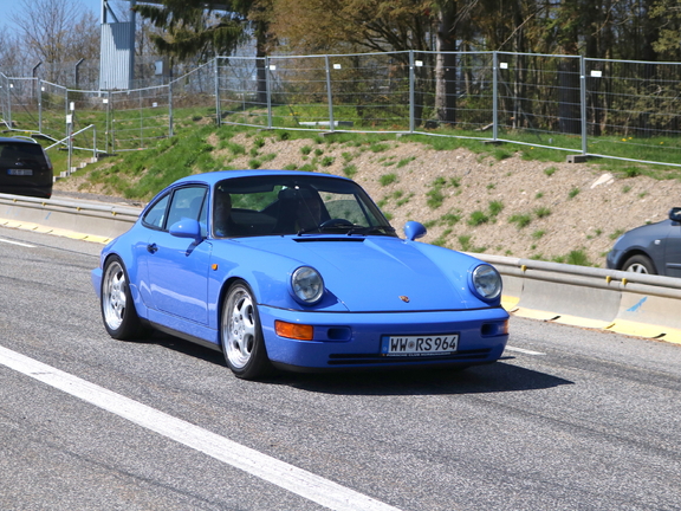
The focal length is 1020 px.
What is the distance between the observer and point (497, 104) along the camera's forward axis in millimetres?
19501

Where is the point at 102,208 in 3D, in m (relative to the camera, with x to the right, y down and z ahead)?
(-4.14, -0.81, 17.73)

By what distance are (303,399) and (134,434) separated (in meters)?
1.20

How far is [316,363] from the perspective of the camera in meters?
6.05

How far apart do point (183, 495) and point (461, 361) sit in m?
2.63

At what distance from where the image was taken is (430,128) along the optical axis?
21809mm

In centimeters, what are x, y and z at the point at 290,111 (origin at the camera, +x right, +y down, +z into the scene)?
(-123, -351, 2487)

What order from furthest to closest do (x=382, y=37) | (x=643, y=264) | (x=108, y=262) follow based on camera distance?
(x=382, y=37) → (x=643, y=264) → (x=108, y=262)

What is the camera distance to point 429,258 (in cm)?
687

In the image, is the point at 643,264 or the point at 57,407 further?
the point at 643,264

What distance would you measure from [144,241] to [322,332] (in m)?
2.31

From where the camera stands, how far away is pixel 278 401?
589cm

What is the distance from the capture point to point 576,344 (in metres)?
8.57

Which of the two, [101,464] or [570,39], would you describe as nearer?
[101,464]

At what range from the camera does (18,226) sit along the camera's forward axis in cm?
2021

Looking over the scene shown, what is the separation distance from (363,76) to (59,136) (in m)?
20.1

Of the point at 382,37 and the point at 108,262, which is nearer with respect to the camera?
the point at 108,262

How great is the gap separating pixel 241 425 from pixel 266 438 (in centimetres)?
30

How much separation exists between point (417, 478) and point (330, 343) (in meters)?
1.69

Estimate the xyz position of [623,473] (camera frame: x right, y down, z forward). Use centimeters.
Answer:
(128, 98, 458)

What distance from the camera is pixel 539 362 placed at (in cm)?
750

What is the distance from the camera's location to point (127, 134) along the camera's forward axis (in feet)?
108

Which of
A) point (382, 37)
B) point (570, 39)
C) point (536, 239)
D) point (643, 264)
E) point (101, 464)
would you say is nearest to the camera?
point (101, 464)
